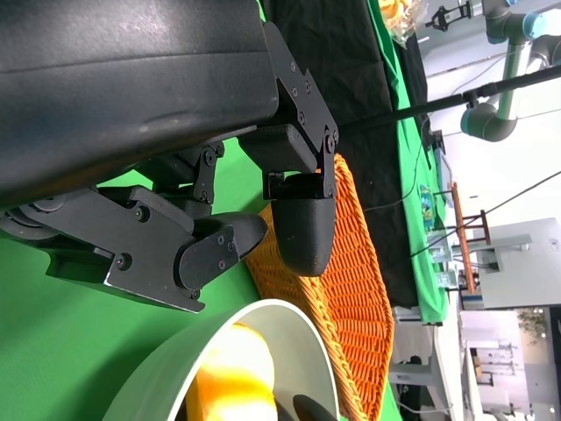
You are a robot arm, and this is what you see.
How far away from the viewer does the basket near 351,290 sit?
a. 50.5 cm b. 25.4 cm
a
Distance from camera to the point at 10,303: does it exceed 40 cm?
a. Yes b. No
b
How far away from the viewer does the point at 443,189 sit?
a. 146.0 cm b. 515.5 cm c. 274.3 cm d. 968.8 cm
a
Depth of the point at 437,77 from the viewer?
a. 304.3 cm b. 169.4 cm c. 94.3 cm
b
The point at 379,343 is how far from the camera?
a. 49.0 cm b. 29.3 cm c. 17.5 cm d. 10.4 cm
a
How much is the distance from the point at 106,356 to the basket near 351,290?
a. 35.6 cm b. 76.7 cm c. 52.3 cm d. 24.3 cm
a
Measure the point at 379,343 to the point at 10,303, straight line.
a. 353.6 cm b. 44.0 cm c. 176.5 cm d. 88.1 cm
b
